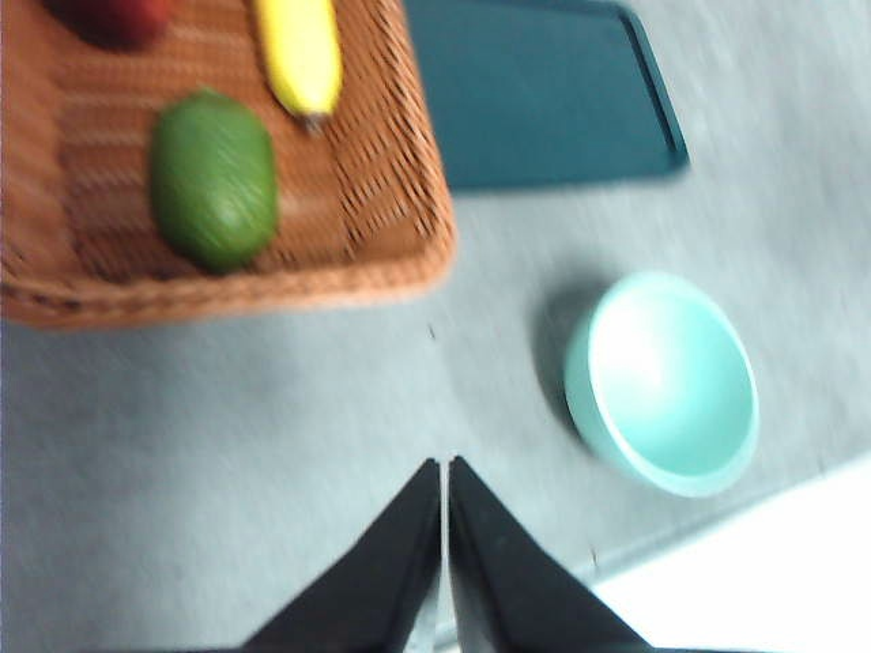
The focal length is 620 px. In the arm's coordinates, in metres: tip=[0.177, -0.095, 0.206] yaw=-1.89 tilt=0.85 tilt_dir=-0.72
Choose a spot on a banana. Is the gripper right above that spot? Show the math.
Banana: at (302, 56)
Going straight down, the gripper lands at: (281, 542)
Error right in the picture: about -0.021 m, after correcting for the viewing angle (in raw pixels, the point is right of the landing spot)
Error up in the picture: about 0.230 m
Picture right, in the arm's axes = (cos(yaw), sin(yaw)) = (cos(-1.89), sin(-1.89)) = (-0.314, -0.949)
Picture up, in the arm's axes = (-sin(yaw), cos(yaw)) = (0.949, -0.314)
Move = error right * picture right + error up * picture up = -0.021 * (-0.314, -0.949) + 0.230 * (0.949, -0.314) = (0.225, -0.052) m
Target = tip + move = (0.177, -0.095) + (0.225, -0.052) = (0.402, -0.147) m
Length of the move = sqrt(0.225^2 + (-0.052)^2) = 0.231 m
Lined up (within 0.02 m)? 0.231 >= 0.02, so no
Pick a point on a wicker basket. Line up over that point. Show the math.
Wicker basket: at (271, 280)
Going straight down, the gripper lands at: (281, 542)
Error right in the picture: about -0.025 m
Error up in the picture: about 0.100 m
Picture right, in the arm's axes = (cos(yaw), sin(yaw)) = (cos(-1.89), sin(-1.89)) = (-0.314, -0.949)
Picture up, in the arm's axes = (-sin(yaw), cos(yaw)) = (0.949, -0.314)
Move = error right * picture right + error up * picture up = -0.025 * (-0.314, -0.949) + 0.100 * (0.949, -0.314) = (0.103, -0.008) m
Target = tip + move = (0.177, -0.095) + (0.103, -0.008) = (0.280, -0.103) m
Length of the move = sqrt(0.103^2 + (-0.008)^2) = 0.103 m
Lined up before moving (within 0.02 m)? 0.103 >= 0.02, so no
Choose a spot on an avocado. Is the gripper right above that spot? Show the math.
Avocado: at (214, 180)
Going straight down, the gripper lands at: (281, 542)
Error right in the picture: about -0.052 m
Error up in the picture: about 0.140 m
Picture right, in the arm's axes = (cos(yaw), sin(yaw)) = (cos(-1.89), sin(-1.89)) = (-0.314, -0.949)
Picture up, in the arm's axes = (-sin(yaw), cos(yaw)) = (0.949, -0.314)
Move = error right * picture right + error up * picture up = -0.052 * (-0.314, -0.949) + 0.140 * (0.949, -0.314) = (0.149, 0.005) m
Target = tip + move = (0.177, -0.095) + (0.149, 0.005) = (0.326, -0.090) m
Length of the move = sqrt(0.149^2 + 0.005^2) = 0.149 m
Lined up (within 0.02 m)? 0.149 >= 0.02, so no
